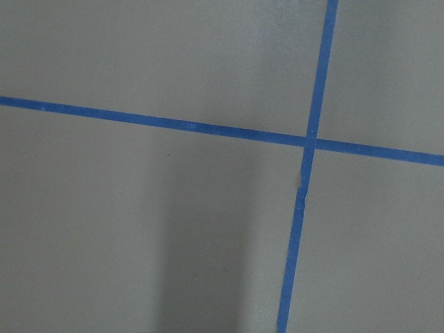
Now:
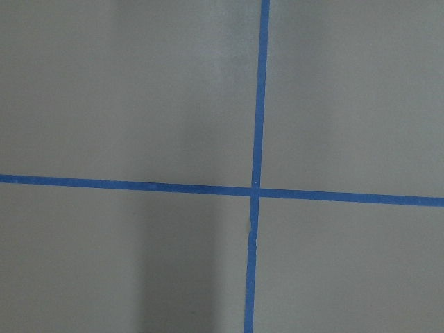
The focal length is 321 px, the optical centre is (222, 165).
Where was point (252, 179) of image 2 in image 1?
[308, 127]
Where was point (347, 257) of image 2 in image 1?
[412, 227]
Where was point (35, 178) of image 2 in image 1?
[62, 107]
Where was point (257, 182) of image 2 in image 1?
[313, 131]
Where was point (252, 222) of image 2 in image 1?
[303, 177]
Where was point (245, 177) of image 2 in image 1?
[300, 125]
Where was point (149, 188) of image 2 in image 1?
[187, 128]
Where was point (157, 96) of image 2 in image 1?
[204, 20]
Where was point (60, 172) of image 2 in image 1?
[90, 102]
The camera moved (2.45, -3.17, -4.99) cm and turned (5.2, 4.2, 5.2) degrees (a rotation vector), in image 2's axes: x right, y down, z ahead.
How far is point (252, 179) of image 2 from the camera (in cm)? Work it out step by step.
In image 1: (308, 127)
Lens distortion: small
Without the rotation = (308, 127) rotated by (-5.2, -4.2, -5.2) degrees = (280, 150)
Parallax in y = 150 - 179 = -29 px
Pixels from centre = 150 - 165 = -15 px
Depth = (focal length · move down - pixels from centre · move ahead) / parallax = (321 · (-3.17) - (-15) · (-4.99)) / (-29) = (-1017.57 - 74.85) / (-29) = -1092.42 / (-29) = 37.7 cm
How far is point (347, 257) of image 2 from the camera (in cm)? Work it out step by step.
In image 1: (412, 227)
Lens distortion: small
Without the rotation = (412, 227) rotated by (-5.2, -4.2, -5.2) degrees = (391, 238)
Parallax in x = 391 - 347 = 44 px
Pixels from centre = 391 - 222 = 169 px
Depth = (focal length · move right - pixels from centre · move ahead) / parallax = (321 · 2.45 - 169 · (-4.99)) / 44 = (786.45 - (-843.31)) / 44 = 1629.76 / 44 = 37.0 cm
